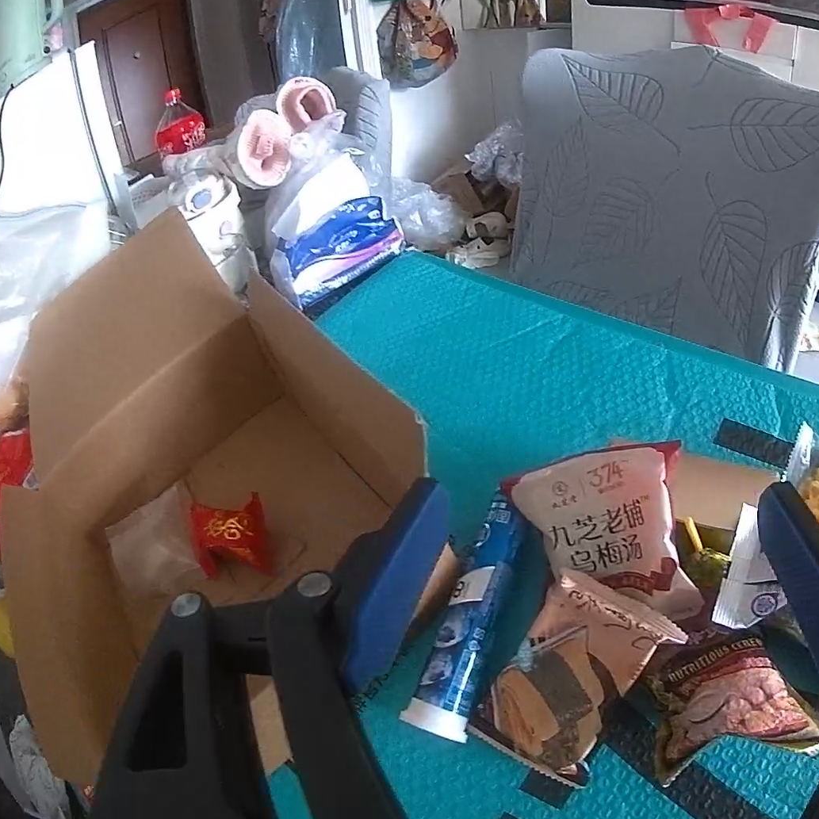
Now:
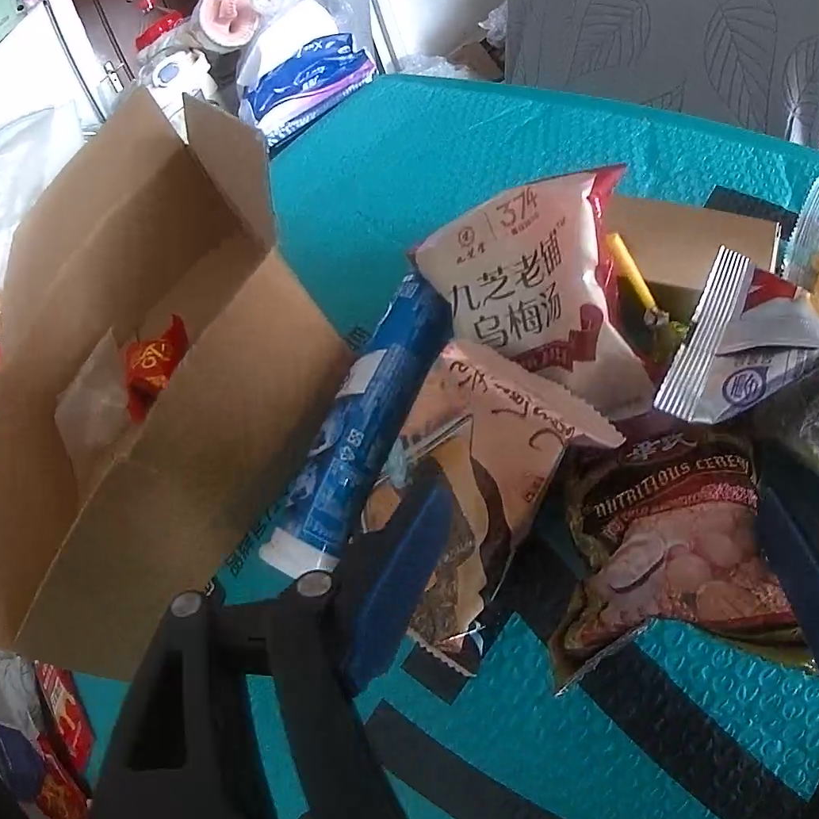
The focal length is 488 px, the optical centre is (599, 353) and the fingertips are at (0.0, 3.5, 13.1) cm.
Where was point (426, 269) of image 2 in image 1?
[523, 505]
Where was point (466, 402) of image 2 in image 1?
[582, 618]
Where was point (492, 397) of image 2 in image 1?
[603, 616]
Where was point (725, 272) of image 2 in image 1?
[748, 524]
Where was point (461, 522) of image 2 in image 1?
[579, 692]
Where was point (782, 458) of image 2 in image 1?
[782, 637]
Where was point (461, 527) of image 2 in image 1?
[580, 696]
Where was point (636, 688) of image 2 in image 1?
[690, 784]
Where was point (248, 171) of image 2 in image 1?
[403, 437]
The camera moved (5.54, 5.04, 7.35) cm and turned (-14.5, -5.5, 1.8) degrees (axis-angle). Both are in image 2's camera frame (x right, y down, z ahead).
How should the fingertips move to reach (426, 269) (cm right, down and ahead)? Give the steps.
Match in image 1: (523, 505)
Lens distortion: small
Corrected for the turn = (523, 505) rotated by (14.5, 5.5, -1.8) degrees = (576, 377)
Shift in x = 576 - 426 = 150 px
Pixels from centre = 576 - 599 = -23 px
Depth = (focal length * move right - pixels from centre * move ahead) / shift = (488 * 5.54 - (-23) * 7.35) / 150 = (2703.52 - (-169.05)) / 150 = 2872.57 / 150 = 19.2 cm
Right of the camera ~ -7.1 cm
Down from the camera ~ -3.5 cm
Offset = (right, down, depth) - fingertips = (-7.1, -3.5, 19.2) - (0.0, 3.5, 13.1) = (-7.1, -7.0, 6.1) cm
Is that point where the fingertips would close? no
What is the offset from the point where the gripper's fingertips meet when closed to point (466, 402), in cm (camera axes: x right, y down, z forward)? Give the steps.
Match in image 1: (582, 618)
Lens distortion: large, but it mostly cancels out here
Corrected for the turn = (582, 618) rotated by (14.5, 5.5, -1.8) degrees = (634, 475)
Shift in x = 634 - 466 = 168 px
Pixels from centre = 634 - 599 = 35 px
Depth = (focal length * move right - pixels from centre * move ahead) / shift = (488 * 5.54 - 35 * 7.35) / 168 = (2703.52 - 257.25) / 168 = 2446.27 / 168 = 14.6 cm
Right of the camera ~ -4.1 cm
Down from the camera ~ 1.5 cm
Offset = (right, down, depth) - fingertips = (-4.1, 1.5, 14.6) - (0.0, 3.5, 13.1) = (-4.1, -2.0, 1.5) cm
Is that point where the fingertips would close? no
